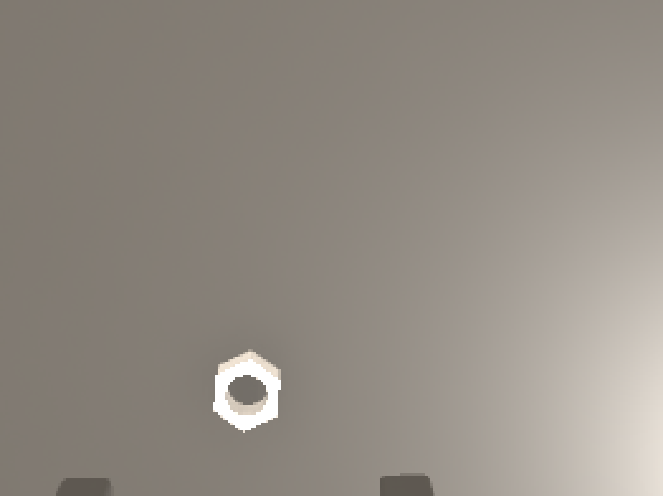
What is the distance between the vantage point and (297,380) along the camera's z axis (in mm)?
231

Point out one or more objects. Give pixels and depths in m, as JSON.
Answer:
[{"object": "nut", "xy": [239, 411], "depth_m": 0.227}]

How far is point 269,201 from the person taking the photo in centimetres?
22.3

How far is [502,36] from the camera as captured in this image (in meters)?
0.217

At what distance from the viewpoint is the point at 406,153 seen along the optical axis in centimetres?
22.2
